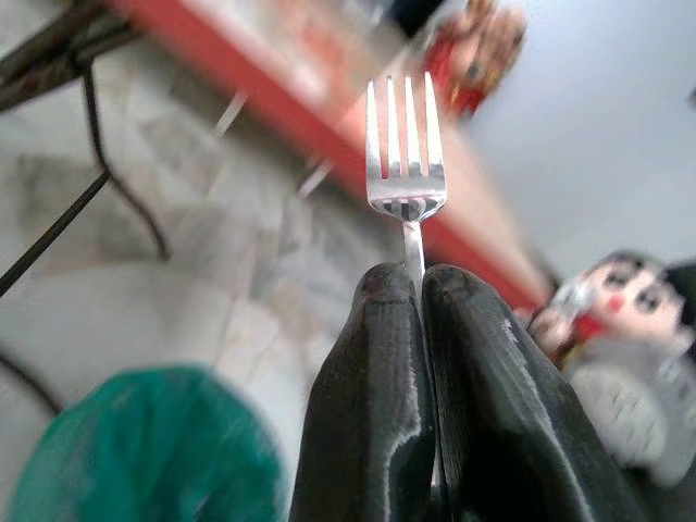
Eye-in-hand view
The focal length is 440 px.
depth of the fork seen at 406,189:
12 centimeters
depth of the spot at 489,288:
8 centimeters
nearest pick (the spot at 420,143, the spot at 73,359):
the spot at 420,143
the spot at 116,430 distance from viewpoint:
47 centimeters
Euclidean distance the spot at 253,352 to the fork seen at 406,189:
96 centimeters
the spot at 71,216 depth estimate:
90 centimeters
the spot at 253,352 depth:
102 centimeters
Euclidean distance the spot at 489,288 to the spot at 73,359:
90 centimeters
